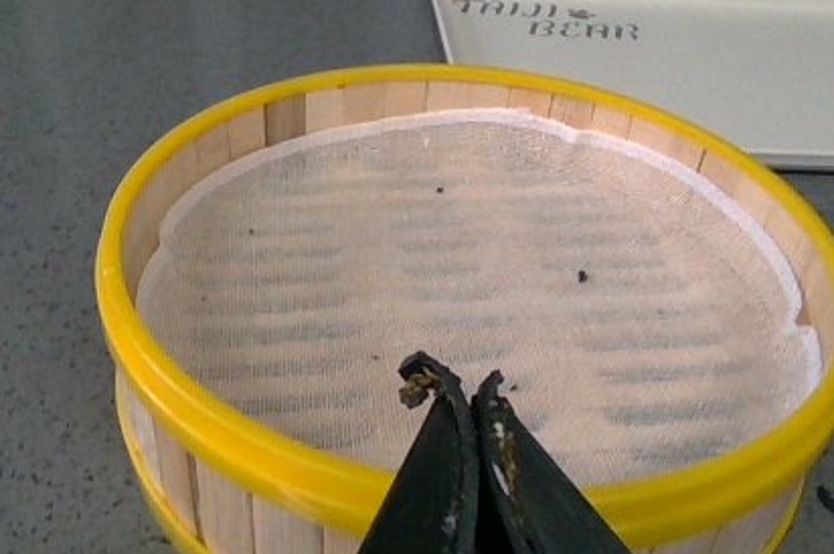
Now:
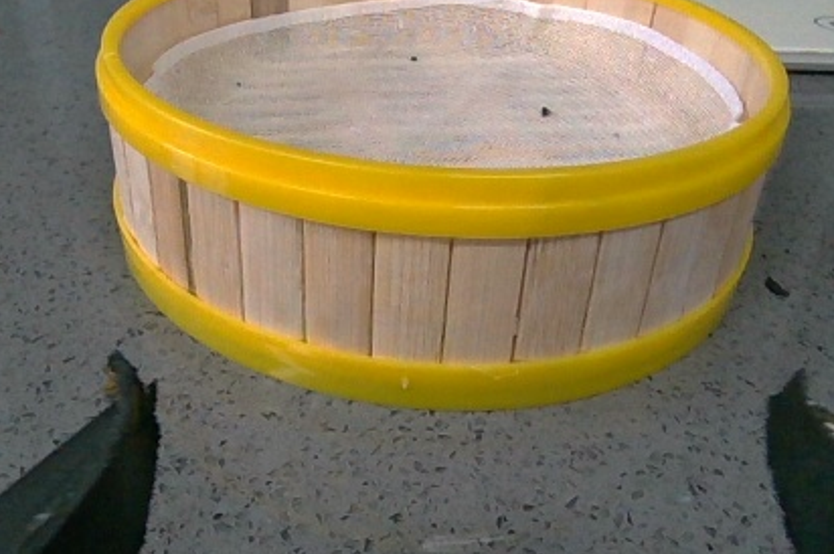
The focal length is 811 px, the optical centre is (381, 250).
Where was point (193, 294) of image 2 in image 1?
[201, 543]
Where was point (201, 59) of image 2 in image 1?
[212, 205]
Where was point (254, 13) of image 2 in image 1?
[268, 140]
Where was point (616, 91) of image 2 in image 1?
[658, 241]
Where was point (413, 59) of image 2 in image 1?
[439, 190]
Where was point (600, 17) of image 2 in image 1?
[642, 150]
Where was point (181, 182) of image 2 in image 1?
[188, 453]
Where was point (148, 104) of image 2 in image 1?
[151, 362]
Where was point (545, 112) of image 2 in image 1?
[582, 276]
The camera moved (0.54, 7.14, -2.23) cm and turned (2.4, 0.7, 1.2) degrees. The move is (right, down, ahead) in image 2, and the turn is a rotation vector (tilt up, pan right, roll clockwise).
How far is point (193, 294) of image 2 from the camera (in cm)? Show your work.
Same point in image 1: (201, 543)
Lens distortion: small
Corrected for the turn = (201, 543) rotated by (-2.4, -0.7, -1.2) degrees = (194, 587)
Parallax in y = 587 − 294 = 293 px
Pixels from centre = 587 − 250 = 337 px
Depth = (focal length × move down − pixels from centre × move ahead) / parallax = (811 × 7.14 − 337 × (-2.23)) / 293 = (5790.54 − (-751.51)) / 293 = 6542.05 / 293 = 22.3 cm
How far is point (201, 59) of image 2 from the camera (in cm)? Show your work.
Same point in image 1: (212, 205)
Lens distortion: small
Corrected for the turn = (212, 205) rotated by (-2.4, -0.7, -1.2) degrees = (201, 243)
Parallax in y = 243 − 59 = 184 px
Pixels from centre = 243 − 250 = -7 px
Depth = (focal length × move down − pixels from centre × move ahead) / parallax = (811 × 7.14 − (-7) × (-2.23)) / 184 = (5790.54 − 15.61) / 184 = 5774.93 / 184 = 31.4 cm
